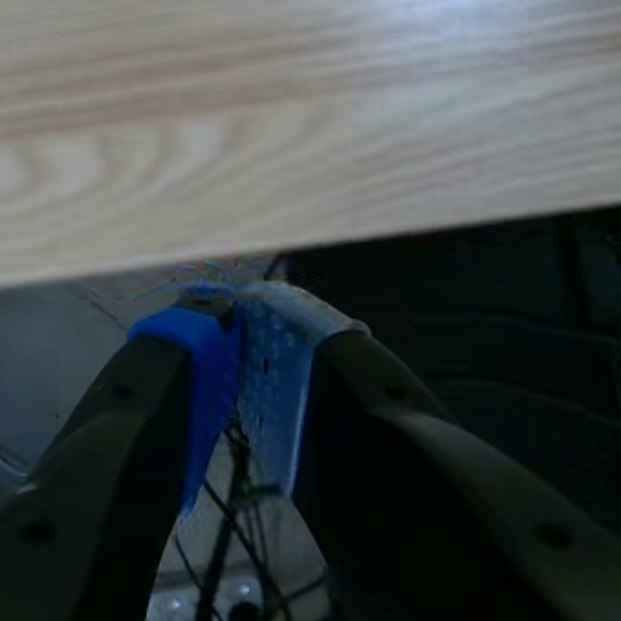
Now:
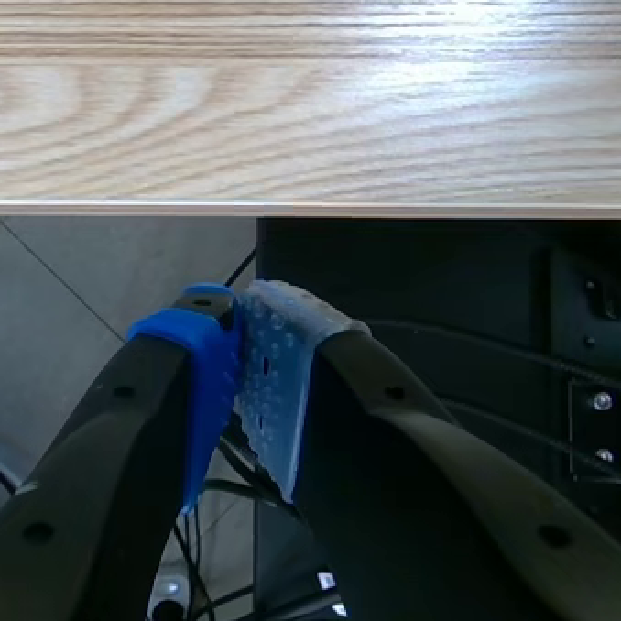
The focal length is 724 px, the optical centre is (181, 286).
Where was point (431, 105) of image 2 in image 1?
[440, 123]
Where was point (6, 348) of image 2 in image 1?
[48, 377]
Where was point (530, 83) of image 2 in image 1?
[533, 88]
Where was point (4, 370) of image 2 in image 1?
[50, 399]
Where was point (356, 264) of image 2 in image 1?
[383, 258]
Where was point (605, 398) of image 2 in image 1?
out of view
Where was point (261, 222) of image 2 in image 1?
hidden
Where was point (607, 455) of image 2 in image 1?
out of view
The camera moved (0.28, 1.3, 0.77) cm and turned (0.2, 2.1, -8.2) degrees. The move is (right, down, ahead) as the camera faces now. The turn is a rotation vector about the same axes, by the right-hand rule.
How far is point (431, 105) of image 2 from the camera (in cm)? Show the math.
Match in image 1: (440, 123)
Lens distortion: small
With the camera's turn undone = (440, 123) rotated by (-0.2, -2.1, 8.2) degrees = (430, 164)
Shift in y = 164 - 105 = 59 px
Pixels from centre = 164 - 286 = -122 px
Depth = (focal length · move down - pixels from centre · move ahead) / shift = (724 · 1.3 - (-122) · 0.77) / 59 = (941.2 - (-93.94)) / 59 = 1035.14 / 59 = 17.5 cm
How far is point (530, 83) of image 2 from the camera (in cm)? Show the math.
Match in image 1: (533, 88)
Lens distortion: small
With the camera's turn undone = (533, 88) rotated by (-0.2, -2.1, 8.2) degrees = (524, 144)
Shift in y = 144 - 83 = 61 px
Pixels from centre = 144 - 286 = -142 px
Depth = (focal length · move down - pixels from centre · move ahead) / shift = (724 · 1.3 - (-142) · 0.77) / 61 = (941.2 - (-109.34)) / 61 = 1050.54 / 61 = 17.2 cm
